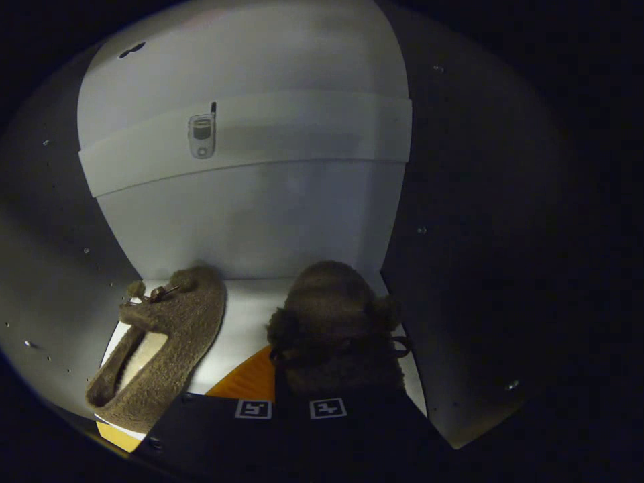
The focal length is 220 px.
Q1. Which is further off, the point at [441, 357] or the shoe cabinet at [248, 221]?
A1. The shoe cabinet at [248, 221]

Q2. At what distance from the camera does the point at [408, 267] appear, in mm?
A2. Approx. 201 millimetres

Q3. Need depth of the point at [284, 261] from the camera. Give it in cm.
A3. Approx. 24.5 centimetres

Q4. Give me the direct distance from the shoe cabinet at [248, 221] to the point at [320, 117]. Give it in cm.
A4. Approx. 13.1 centimetres

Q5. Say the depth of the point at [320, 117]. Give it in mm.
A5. Approx. 150 millimetres

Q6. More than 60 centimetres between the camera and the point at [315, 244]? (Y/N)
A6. N

